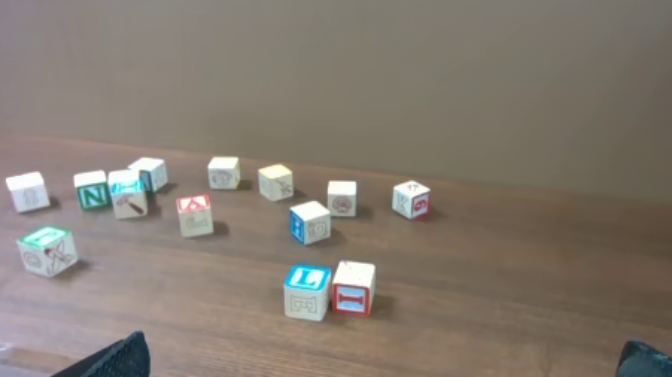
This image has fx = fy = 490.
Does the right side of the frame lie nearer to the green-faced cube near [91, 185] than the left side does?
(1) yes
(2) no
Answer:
2
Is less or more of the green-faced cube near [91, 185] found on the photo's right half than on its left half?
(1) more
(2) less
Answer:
2
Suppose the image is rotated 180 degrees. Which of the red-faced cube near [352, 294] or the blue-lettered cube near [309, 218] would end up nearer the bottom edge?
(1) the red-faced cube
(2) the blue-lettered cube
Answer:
2
